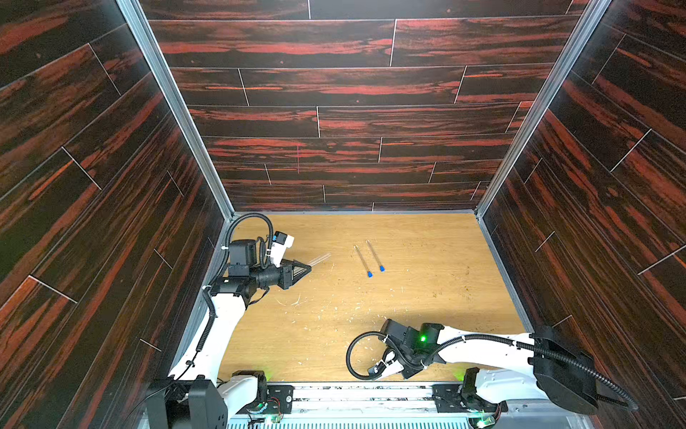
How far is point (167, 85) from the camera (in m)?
0.798
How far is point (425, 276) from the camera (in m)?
1.009
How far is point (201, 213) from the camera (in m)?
1.025
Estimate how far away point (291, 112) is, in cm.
87.3
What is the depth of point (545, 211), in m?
0.850
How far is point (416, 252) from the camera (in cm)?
109.7
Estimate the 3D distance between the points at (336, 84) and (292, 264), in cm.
55.9
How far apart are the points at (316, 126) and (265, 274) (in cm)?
55.3
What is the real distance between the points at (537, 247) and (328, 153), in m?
0.800
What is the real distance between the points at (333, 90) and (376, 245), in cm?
59.4
